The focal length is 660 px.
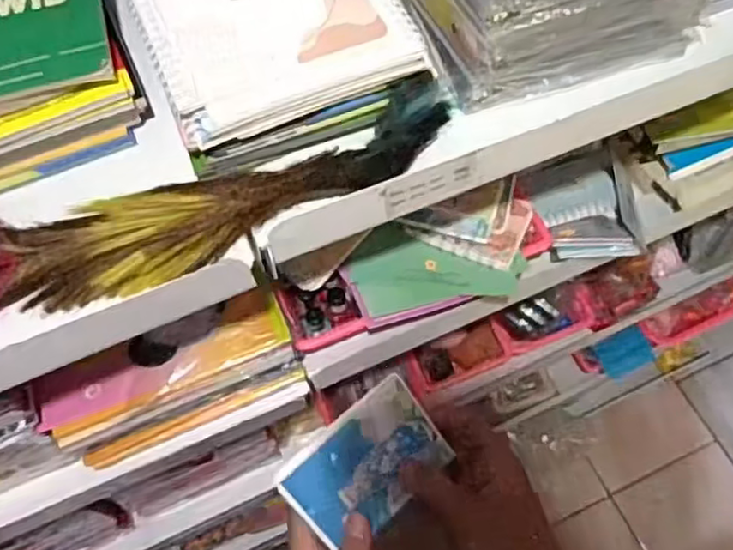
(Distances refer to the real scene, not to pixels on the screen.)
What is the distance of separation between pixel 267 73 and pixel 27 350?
21.8cm

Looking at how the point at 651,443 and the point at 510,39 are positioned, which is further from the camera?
the point at 651,443

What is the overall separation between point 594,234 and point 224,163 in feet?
1.237

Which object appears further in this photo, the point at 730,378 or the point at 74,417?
the point at 730,378

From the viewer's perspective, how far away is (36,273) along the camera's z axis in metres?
0.394

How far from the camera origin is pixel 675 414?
1584 millimetres

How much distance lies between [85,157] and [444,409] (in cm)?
66.1

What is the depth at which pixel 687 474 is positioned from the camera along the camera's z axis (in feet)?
5.061

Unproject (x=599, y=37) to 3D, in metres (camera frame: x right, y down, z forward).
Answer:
(0.161, -0.164, 0.449)

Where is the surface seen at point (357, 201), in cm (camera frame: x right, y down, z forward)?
(-0.6, -4.8, 43.1)

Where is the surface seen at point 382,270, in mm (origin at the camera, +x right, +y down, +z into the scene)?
(15, -4, 600)

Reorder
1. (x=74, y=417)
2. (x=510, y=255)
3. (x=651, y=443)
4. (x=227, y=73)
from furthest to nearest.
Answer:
(x=651, y=443) > (x=510, y=255) > (x=74, y=417) > (x=227, y=73)

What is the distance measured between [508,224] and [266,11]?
0.298m

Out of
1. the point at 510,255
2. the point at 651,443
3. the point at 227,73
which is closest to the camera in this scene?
the point at 227,73

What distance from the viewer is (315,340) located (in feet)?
1.923

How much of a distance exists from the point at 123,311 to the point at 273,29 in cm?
19.8

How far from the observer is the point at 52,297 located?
40.1cm

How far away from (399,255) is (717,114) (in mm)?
356

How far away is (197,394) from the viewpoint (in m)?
0.571

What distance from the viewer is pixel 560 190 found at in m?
0.672

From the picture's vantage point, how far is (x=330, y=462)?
41.3 cm

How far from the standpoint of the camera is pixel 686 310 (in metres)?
1.231

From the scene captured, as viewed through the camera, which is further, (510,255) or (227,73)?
(510,255)
